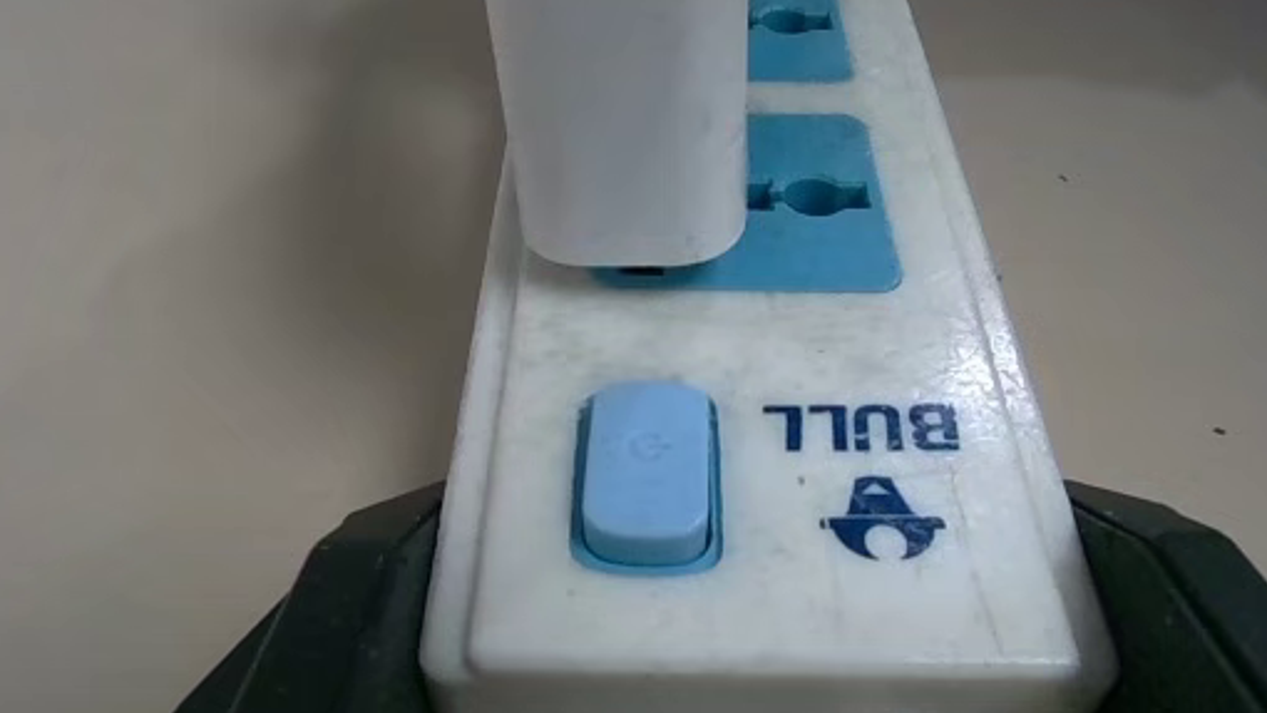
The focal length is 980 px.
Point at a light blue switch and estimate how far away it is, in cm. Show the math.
Pixel: (649, 428)
Endpoints: (582, 474), (711, 474)
Size in pixels = 711 − 582 = 129 px
Actual size ≈ 1.1 cm
Depth = focal length × actual size ÷ size in pixels = 980 × 1.1 ÷ 129 = 8.4 cm
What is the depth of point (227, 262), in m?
0.152
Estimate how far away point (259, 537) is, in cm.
12.1
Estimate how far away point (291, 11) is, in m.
0.198
